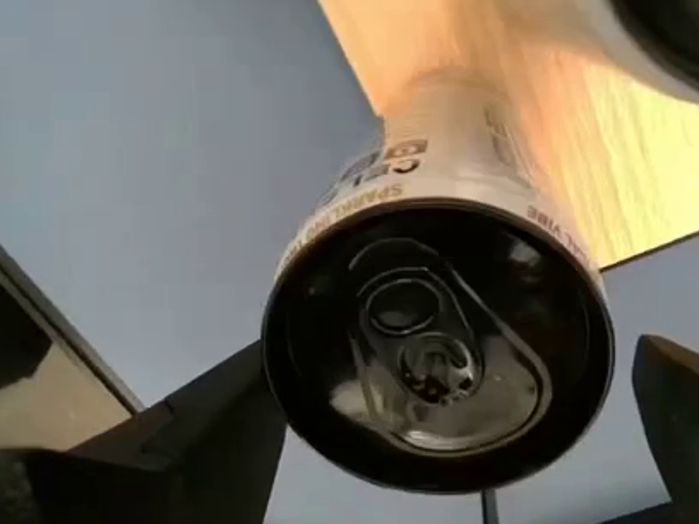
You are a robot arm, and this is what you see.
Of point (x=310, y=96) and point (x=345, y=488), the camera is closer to point (x=310, y=96).
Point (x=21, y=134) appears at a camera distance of 11.9 inches.
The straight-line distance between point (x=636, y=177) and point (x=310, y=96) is 6.1 inches.
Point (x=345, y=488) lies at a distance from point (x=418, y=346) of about 12.2 inches.
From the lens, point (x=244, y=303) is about 13.2 inches away.
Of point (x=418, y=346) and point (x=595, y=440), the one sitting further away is point (x=595, y=440).
